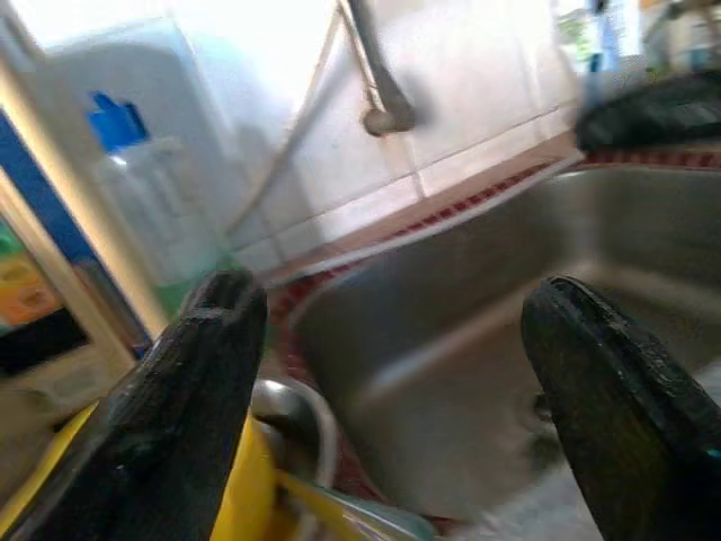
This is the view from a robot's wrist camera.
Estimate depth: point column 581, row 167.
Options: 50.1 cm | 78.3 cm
50.1 cm

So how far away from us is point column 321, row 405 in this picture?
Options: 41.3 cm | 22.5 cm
22.5 cm

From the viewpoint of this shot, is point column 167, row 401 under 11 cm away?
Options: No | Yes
Yes

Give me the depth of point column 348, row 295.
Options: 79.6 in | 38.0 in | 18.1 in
18.1 in

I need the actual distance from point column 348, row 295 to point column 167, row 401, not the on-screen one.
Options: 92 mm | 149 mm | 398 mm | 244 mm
398 mm

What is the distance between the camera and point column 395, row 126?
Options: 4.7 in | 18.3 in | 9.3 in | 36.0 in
18.3 in

